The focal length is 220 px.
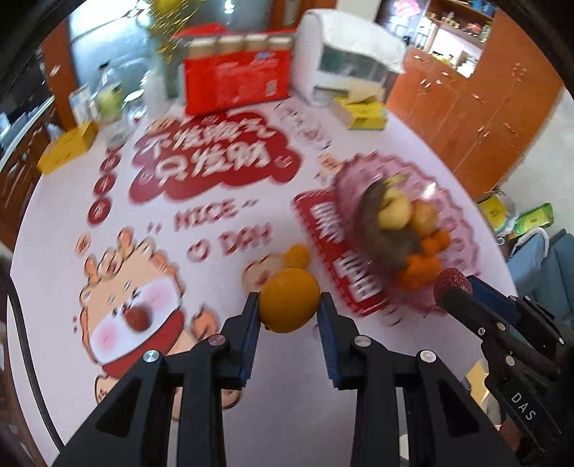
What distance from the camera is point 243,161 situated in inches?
14.63

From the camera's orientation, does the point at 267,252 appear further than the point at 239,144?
No

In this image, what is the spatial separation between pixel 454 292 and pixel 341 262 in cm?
19.4

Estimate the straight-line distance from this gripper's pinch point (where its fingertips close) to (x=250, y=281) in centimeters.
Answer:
14.3

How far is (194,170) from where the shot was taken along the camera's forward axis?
346 millimetres

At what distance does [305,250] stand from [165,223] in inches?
7.98

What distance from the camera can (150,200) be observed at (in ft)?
0.99

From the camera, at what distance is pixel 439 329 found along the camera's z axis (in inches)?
10.38

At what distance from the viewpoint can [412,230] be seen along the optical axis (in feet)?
1.00

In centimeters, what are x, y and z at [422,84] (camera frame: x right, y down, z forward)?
(124.4, -144.7, 132.6)

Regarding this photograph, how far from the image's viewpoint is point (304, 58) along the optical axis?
429mm

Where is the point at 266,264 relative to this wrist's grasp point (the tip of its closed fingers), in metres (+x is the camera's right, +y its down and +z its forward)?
(-0.025, -0.009, 0.150)

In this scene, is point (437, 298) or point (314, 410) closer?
point (437, 298)

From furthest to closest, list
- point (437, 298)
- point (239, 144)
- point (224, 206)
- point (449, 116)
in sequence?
1. point (449, 116)
2. point (239, 144)
3. point (224, 206)
4. point (437, 298)

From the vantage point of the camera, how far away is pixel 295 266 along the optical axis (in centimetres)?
26.4

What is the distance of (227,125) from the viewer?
42.7 centimetres

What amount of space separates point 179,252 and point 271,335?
0.524 ft

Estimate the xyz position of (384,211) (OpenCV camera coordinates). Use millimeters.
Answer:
(139, -46, 287)

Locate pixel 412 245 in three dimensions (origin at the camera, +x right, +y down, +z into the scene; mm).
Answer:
(171, 2, 263)

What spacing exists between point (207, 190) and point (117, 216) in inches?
6.33

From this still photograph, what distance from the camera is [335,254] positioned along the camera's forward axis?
0.30 metres

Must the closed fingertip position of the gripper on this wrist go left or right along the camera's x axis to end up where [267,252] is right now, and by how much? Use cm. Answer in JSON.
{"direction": "left", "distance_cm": 2.3}

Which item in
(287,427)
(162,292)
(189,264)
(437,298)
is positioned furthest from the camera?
(189,264)

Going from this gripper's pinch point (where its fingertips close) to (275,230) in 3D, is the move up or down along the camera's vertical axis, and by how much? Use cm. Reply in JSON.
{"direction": "up", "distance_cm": 5.3}

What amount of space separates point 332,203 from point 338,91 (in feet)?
1.23

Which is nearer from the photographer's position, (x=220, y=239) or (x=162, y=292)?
(x=162, y=292)

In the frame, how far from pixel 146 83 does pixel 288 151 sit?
402mm
